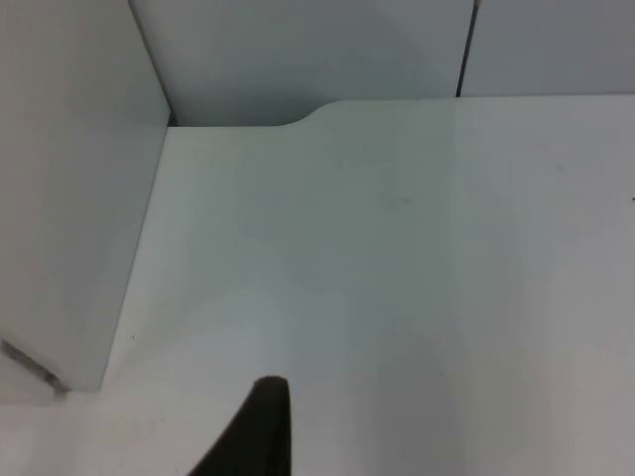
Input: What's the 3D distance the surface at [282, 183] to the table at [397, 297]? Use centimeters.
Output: It comes to 14.1cm.
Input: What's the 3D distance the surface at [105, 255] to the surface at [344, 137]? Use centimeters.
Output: It comes to 22.5cm.
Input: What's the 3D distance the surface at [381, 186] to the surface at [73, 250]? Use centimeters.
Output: It comes to 24.2cm.
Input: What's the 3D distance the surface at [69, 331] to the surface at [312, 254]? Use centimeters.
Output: It comes to 18.2cm.
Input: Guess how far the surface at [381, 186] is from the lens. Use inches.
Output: Roughly 19.6in from the viewpoint.
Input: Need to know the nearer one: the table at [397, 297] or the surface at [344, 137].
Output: The table at [397, 297].
